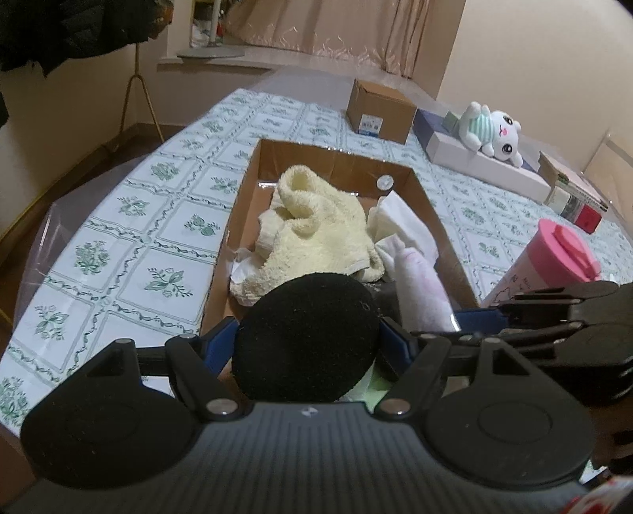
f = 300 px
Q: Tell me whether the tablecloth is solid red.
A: No, it is white with a green leafy pattern.
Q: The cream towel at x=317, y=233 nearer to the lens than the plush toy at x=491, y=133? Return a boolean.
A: True
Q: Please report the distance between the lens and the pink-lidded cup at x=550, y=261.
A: 19.7 cm
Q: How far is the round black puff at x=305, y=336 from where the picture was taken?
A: 13.6 cm
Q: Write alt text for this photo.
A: A black gripper reaches toward an open cardboard box of cloths on a table with a leaf-patterned cover.
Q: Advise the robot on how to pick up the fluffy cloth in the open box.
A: Pinch a raised fold of the cloth and lift it straight up so it clears the sides of the box.
